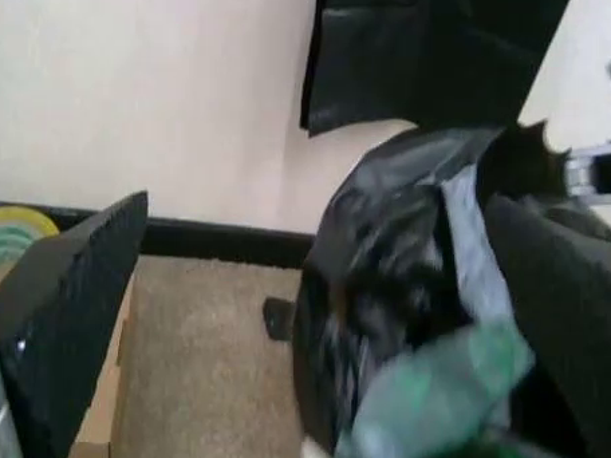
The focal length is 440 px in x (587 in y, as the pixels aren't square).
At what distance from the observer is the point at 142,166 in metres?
0.57

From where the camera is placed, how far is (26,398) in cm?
7.1

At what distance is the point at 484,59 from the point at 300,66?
0.23 meters

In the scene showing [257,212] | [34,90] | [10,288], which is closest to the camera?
[10,288]

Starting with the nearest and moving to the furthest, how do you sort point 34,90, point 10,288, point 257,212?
point 10,288 → point 34,90 → point 257,212

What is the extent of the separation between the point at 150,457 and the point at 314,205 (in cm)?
33.9

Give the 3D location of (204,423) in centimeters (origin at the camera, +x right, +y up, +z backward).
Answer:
(-11.8, -17.2, -51.0)

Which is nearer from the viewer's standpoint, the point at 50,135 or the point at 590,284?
the point at 590,284

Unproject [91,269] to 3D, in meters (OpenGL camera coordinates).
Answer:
(-0.046, -0.007, -0.091)

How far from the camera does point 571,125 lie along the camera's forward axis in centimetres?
67.6

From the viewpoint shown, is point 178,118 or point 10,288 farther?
point 178,118

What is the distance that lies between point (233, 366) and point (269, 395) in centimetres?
5.5

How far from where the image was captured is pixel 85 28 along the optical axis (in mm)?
476

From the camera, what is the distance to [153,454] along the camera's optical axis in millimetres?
474

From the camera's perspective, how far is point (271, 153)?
602 millimetres

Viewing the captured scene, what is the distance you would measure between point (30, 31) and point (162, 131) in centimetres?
17.0

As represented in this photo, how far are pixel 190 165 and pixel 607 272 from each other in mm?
546

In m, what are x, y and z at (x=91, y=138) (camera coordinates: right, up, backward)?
(-0.274, 0.087, -0.540)

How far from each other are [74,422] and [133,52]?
480 millimetres

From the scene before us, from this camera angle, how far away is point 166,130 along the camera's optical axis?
55.5cm

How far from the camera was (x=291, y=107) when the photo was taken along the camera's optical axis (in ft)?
1.89

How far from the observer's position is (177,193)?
23.78 inches
